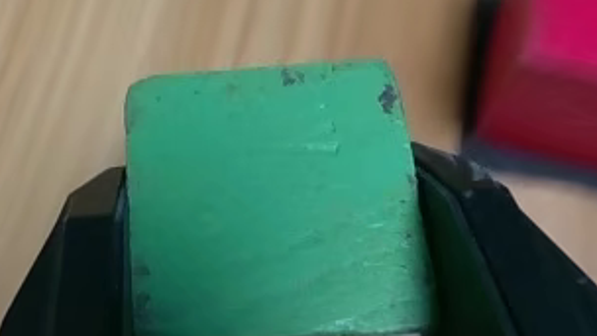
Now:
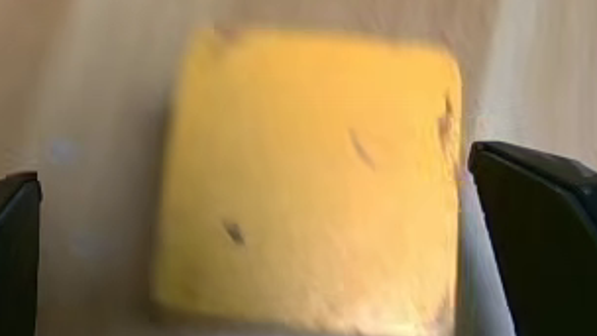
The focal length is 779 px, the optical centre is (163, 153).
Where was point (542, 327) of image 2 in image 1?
on the gripper
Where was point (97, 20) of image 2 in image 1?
out of view
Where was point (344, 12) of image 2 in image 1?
out of view
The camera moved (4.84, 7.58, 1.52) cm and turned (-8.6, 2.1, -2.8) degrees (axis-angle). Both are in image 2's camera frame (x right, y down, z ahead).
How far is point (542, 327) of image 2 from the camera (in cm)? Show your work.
In image 1: it moves with the camera, so can't triangulate
Estimated depth ≈ 9.8 cm
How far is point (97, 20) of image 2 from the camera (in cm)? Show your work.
In image 1: out of view, so can't triangulate
Estimated depth ≈ 15.4 cm
